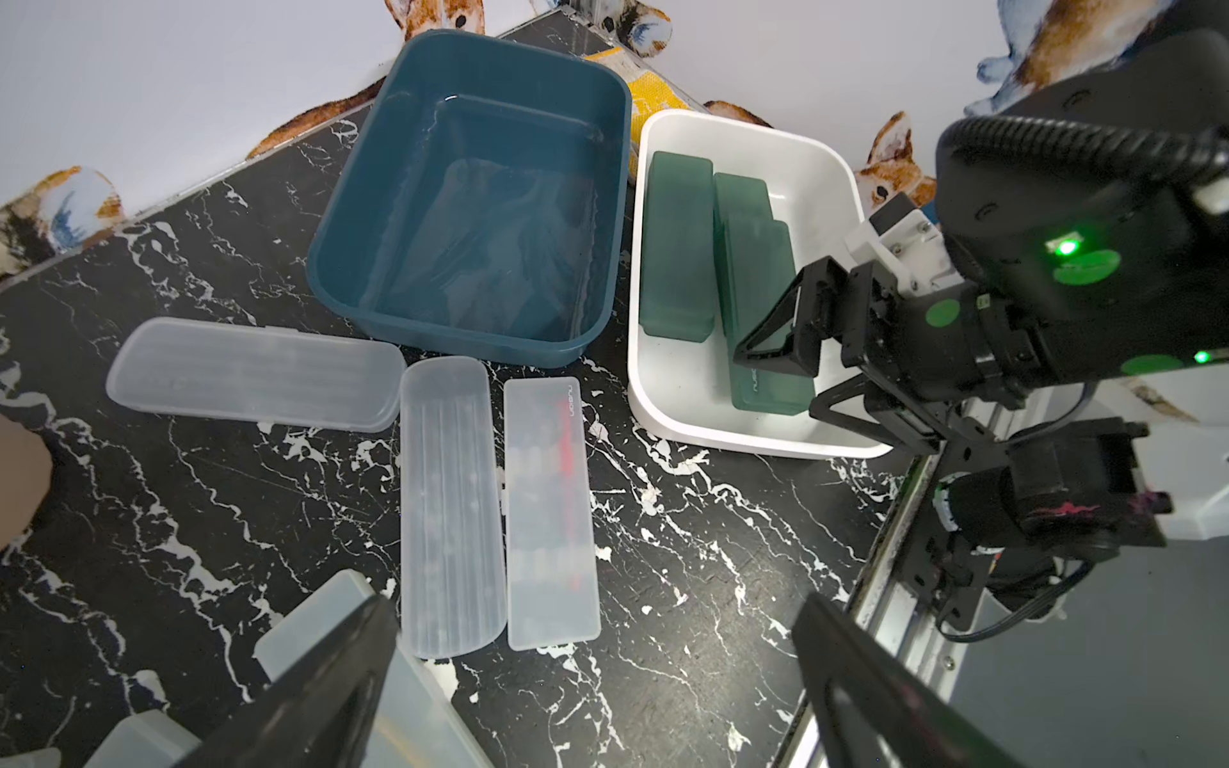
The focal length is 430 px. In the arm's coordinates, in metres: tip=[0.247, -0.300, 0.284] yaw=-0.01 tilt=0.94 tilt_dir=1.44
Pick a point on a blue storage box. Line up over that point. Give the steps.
Blue storage box: pixel (466, 234)
Spot straight below the gripper: (545, 607)
Gap right in the picture ≈ -0.100 m
Gap up in the picture ≈ 0.327 m
Picture right, in the arm's axes = (cos(yaw), sin(yaw)) = (cos(-0.01), sin(-0.01)) = (1.000, -0.010)
Picture up, in the arm's axes = (-sin(yaw), cos(yaw)) = (0.010, 1.000)
Move = gap right * picture right + gap up * picture up = -0.100 * (1.000, -0.010) + 0.327 * (0.010, 1.000) = (-0.097, 0.328) m
Target = tip + move = (0.247, -0.300) + (-0.097, 0.328) = (0.150, 0.028) m
Length of the move = sqrt((-0.097)^2 + 0.328^2) = 0.342 m
Lined up to begin with (within 0.02 m)? 0.342 >= 0.02, so no
